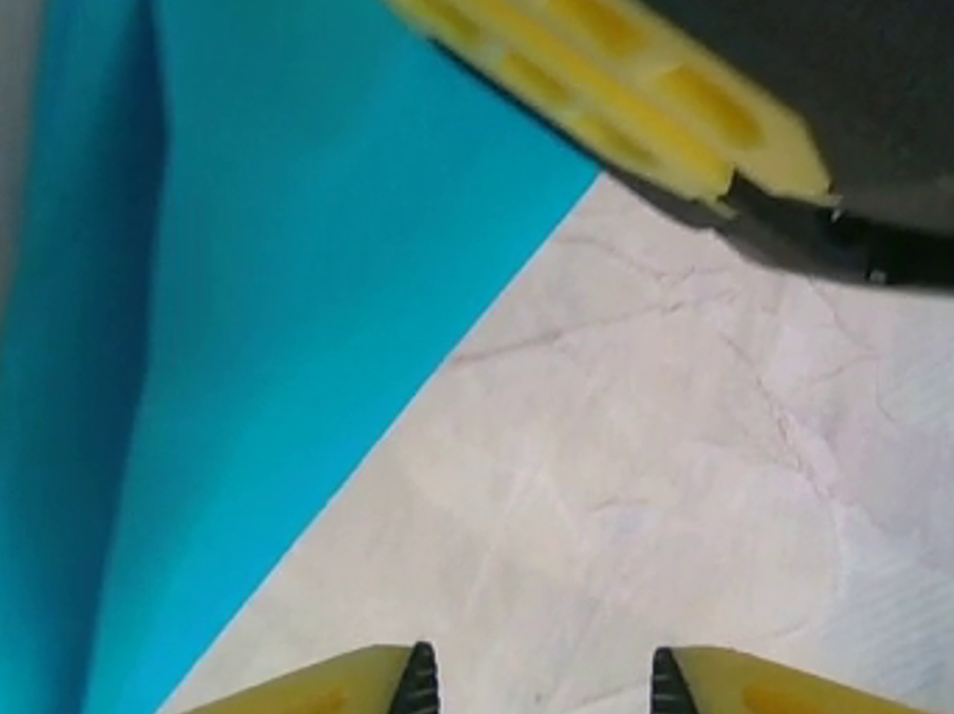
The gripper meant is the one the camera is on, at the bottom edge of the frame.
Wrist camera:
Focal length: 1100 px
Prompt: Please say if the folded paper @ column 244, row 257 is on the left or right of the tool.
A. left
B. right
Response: A.

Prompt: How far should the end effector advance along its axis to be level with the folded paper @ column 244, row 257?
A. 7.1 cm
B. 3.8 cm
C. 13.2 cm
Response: B.

